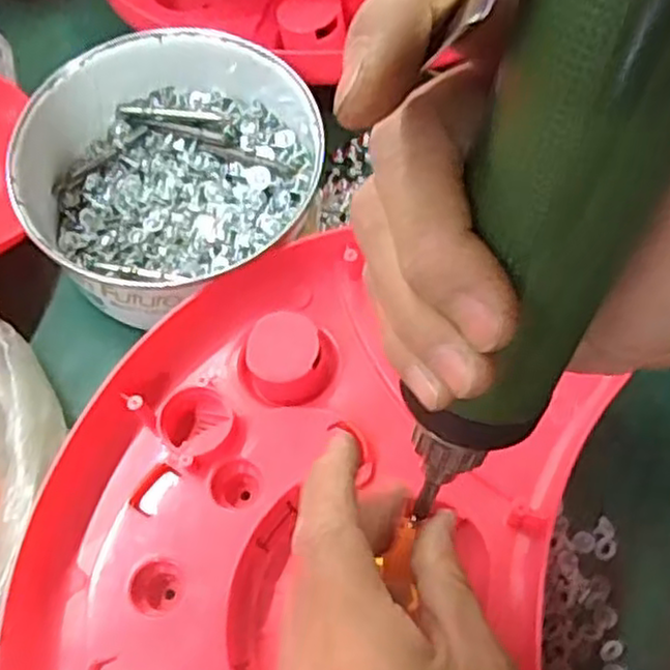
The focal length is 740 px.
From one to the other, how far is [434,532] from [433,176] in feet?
0.437

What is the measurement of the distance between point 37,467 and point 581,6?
26.8cm

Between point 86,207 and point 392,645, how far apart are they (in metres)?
0.288

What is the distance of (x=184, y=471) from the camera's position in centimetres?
30.2

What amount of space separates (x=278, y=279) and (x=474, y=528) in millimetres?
138

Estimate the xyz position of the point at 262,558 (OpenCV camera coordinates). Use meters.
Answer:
(-0.031, 0.095, 0.301)

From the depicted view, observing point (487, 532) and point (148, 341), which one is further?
point (148, 341)

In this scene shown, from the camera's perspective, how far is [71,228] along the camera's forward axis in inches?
15.17

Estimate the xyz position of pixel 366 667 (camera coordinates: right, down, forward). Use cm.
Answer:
(0.8, 8.5, 17.8)

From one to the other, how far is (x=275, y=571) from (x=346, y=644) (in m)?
0.124

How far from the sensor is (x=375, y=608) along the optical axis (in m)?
0.189

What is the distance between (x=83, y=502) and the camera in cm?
30.1

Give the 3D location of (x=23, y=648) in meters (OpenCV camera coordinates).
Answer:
(-0.119, 0.120, 0.270)

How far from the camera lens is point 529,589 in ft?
0.875

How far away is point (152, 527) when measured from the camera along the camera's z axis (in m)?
0.290

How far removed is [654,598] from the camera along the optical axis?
0.299 meters

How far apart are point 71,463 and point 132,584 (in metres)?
0.058

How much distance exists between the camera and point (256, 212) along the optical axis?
0.379m

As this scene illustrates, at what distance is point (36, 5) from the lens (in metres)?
0.473
